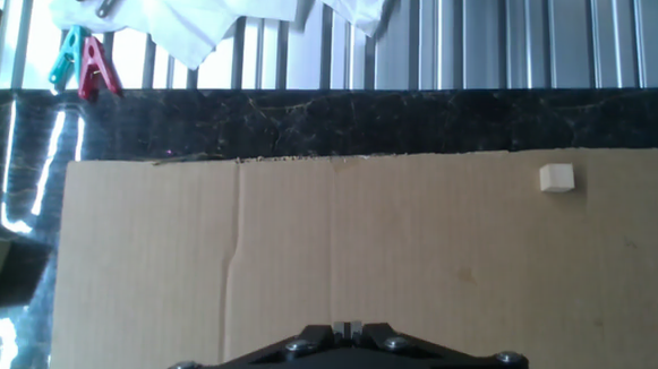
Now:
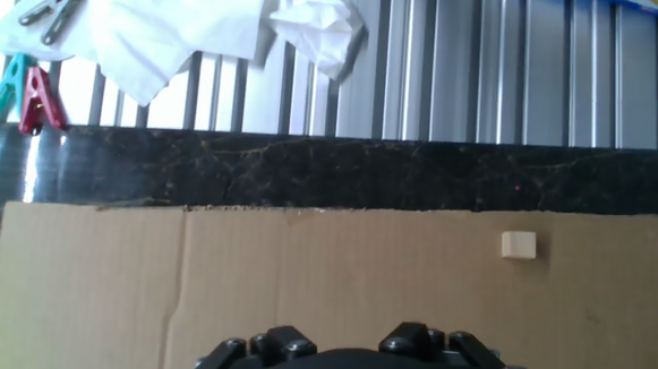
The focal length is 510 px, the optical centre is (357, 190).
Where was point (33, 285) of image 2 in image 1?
[97, 238]
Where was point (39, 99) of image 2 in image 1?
[95, 65]
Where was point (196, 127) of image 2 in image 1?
[243, 86]
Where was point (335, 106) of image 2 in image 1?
[373, 62]
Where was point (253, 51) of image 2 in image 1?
[293, 15]
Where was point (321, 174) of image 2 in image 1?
[363, 125]
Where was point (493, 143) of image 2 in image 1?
[525, 88]
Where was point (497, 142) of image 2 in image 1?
[529, 87]
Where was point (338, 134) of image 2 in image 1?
[376, 87]
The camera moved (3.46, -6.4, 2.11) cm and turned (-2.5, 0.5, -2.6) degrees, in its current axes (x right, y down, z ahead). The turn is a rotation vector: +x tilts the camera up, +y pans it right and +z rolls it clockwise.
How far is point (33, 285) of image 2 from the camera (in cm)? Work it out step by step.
In image 1: (97, 238)
Lens distortion: small
Without the rotation = (97, 238) rotated by (2.5, -0.5, 2.6) degrees = (91, 204)
Disparity in y = 204 - 285 = -81 px
Pixels from centre = 204 - 190 = 14 px
Depth = (focal length × move down - pixels from centre × move ahead) / disparity = (510 × (-6.4) - 14 × 2.11) / (-81) = (-3264 - 29.54) / (-81) = -3293.54 / (-81) = 40.7 cm
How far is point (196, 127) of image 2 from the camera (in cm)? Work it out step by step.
In image 1: (243, 86)
Lens distortion: small
Without the rotation = (243, 86) rotated by (2.5, -0.5, 2.6) degrees = (243, 57)
Disparity in y = 57 - 127 = -70 px
Pixels from centre = 57 - 190 = -133 px
Depth = (focal length × move down - pixels from centre × move ahead) / disparity = (510 × (-6.4) - (-133) × 2.11) / (-70) = (-3264 - (-280.63)) / (-70) = -2983.37 / (-70) = 42.6 cm
